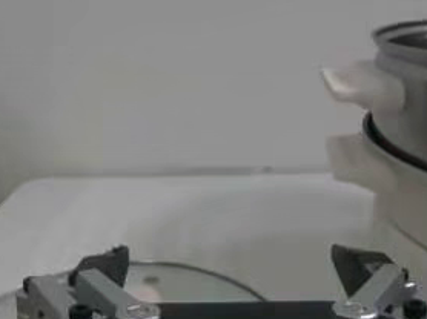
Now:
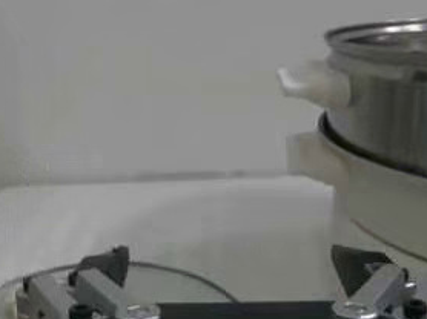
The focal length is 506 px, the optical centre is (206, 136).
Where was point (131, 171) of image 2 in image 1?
[157, 164]
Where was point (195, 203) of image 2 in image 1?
[224, 199]
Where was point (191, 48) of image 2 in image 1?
[221, 40]
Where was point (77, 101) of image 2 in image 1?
[104, 93]
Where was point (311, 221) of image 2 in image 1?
[343, 222]
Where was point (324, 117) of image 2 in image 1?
[369, 119]
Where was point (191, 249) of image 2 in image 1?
[221, 248]
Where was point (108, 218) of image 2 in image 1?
[135, 214]
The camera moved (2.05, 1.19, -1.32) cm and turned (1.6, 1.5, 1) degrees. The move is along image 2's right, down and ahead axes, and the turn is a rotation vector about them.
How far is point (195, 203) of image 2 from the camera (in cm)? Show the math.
Same point in image 1: (224, 199)
Lens distortion: small
Without the rotation = (224, 199) rotated by (-1.6, -1.5, -1) degrees = (212, 213)
Shift in x = 212 - 195 = 17 px
Pixels from centre = 212 - 206 = 6 px
Depth = (focal length * move right - pixels from centre * move ahead) / shift = (506 * 2.05 - 6 * (-1.32)) / 17 = (1037.3 - (-7.92)) / 17 = 1045.22 / 17 = 61.5 cm
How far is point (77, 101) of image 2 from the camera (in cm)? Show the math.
Same point in image 1: (104, 93)
Lens distortion: small
Without the rotation = (104, 93) rotated by (-1.6, -1.5, -1) degrees = (90, 109)
Shift in x = 90 - 77 = 13 px
Pixels from centre = 90 - 206 = -116 px
Depth = (focal length * move right - pixels from centre * move ahead) / shift = (506 * 2.05 - (-116) * (-1.32)) / 13 = (1037.3 - 153.12) / 13 = 884.18 / 13 = 68.0 cm
